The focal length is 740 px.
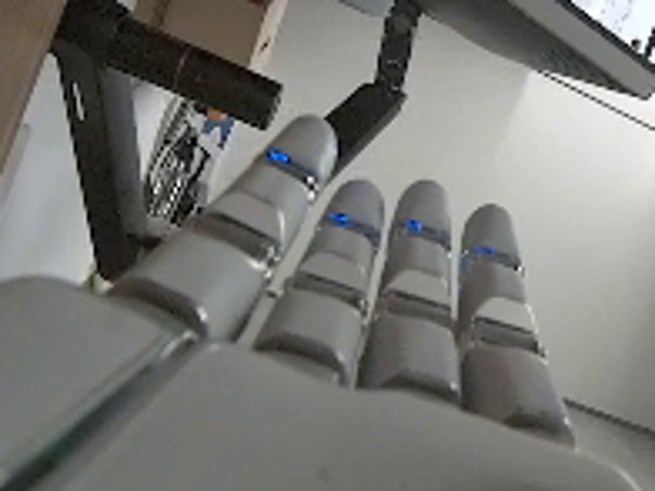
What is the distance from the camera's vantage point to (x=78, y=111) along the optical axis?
0.613 m

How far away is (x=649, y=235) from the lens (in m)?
2.215

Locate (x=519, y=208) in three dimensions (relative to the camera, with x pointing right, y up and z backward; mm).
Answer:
(593, 104, -2243)

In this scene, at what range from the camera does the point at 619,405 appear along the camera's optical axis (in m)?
2.323

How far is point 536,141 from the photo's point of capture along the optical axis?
7.219 feet

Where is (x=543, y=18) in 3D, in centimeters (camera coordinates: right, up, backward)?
(15.4, 15.3, -51.3)

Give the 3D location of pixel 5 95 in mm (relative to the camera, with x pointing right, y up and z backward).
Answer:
(-163, 77, -477)

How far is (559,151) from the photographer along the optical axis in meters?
2.198

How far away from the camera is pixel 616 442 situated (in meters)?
2.137

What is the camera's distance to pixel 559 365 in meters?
2.318

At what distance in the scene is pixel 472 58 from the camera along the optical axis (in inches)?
85.67

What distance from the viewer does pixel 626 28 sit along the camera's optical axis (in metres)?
1.886
